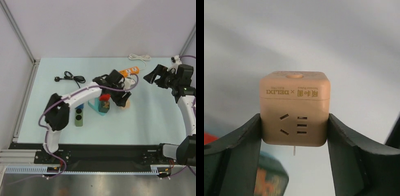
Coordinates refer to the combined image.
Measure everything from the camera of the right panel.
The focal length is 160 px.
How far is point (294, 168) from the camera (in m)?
0.283
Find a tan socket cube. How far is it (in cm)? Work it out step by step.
Position in the image: (294, 108)
Opposite edges: (260, 108), (329, 109)
Span in the image = sqrt((329 - 260)^2 + (109 - 108)^2) = 69 px
Real span ≈ 5.7 cm
Depth = focal length * real span / span in the image = 160 * 5.7 / 69 = 13.2 cm
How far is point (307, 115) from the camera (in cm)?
13.2
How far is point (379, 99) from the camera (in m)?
0.286
